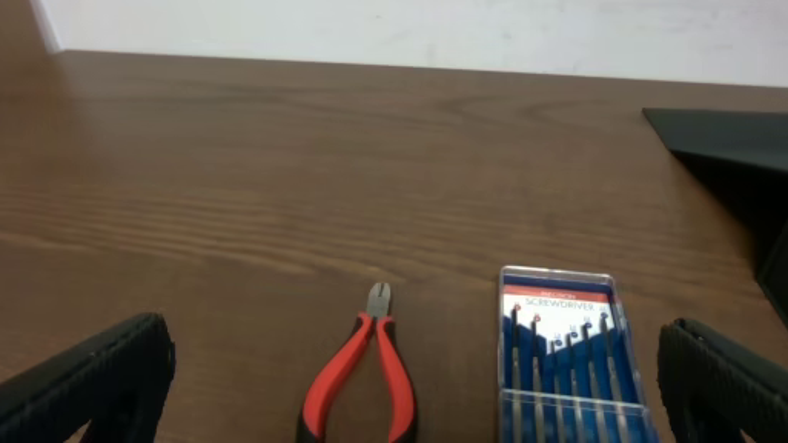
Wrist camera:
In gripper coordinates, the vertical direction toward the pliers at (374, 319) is down.
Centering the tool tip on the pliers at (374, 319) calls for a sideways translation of 2.4cm to the left.
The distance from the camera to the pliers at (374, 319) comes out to 28.6cm.
